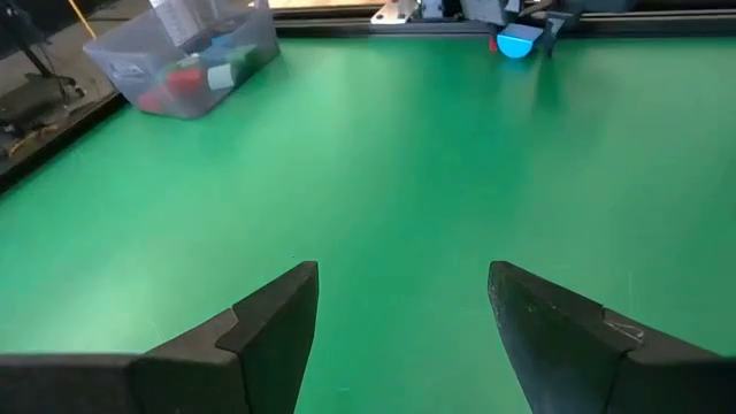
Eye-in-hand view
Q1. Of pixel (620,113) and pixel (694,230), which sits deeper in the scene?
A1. Pixel (620,113)

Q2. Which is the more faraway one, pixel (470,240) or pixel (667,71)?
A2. Pixel (667,71)

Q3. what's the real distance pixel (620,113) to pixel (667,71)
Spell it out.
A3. Eight centimetres

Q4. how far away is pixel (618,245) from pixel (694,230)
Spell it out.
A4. Four centimetres

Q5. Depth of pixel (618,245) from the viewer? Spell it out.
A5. Twenty-two centimetres

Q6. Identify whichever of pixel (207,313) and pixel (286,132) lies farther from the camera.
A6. Pixel (286,132)

